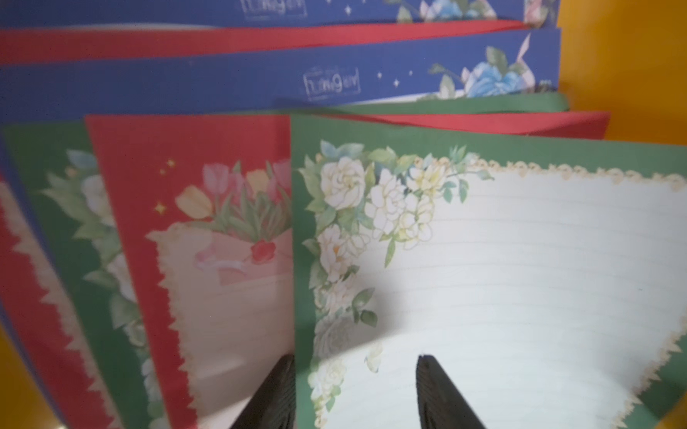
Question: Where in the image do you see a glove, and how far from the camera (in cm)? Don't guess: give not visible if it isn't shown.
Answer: not visible

Question: For this image, determine the depth of the green-bordered sheet at (522, 284). Don't guess: give not visible if it isn't shown.
Answer: It's roughly 10.3 centimetres from the lens.

